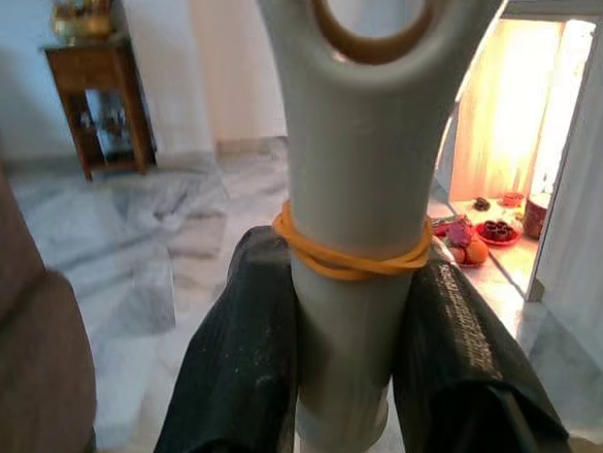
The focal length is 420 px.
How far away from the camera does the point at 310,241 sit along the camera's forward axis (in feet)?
0.202

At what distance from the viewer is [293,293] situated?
0.072 m

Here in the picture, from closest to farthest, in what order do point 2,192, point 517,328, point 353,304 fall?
point 353,304, point 2,192, point 517,328

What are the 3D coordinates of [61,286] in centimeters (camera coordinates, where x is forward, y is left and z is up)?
(85.7, 48.4, -12.0)

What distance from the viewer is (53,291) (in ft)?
2.774

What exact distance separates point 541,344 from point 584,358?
9.5 cm

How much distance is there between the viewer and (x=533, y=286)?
119.8 centimetres

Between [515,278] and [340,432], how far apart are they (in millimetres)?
1384

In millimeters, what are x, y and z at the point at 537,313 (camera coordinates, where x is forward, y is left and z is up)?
(1168, -663, -243)

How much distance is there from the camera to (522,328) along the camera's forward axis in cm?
112.1

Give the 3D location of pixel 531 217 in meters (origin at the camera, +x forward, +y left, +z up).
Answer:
(1.458, -0.809, 0.033)

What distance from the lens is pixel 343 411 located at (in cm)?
8.2

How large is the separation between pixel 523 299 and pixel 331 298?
1.342 meters

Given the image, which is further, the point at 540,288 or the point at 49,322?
the point at 540,288

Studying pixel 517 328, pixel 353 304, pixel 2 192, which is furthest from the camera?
pixel 517 328

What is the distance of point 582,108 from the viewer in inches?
37.19

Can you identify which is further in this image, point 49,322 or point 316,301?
point 49,322

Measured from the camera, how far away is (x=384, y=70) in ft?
0.218

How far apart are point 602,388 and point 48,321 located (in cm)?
119.4

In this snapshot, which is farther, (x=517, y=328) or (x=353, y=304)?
(x=517, y=328)

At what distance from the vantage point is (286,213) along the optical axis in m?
0.074

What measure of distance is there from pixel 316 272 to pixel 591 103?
1108 mm

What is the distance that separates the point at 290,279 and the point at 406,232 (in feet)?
0.072
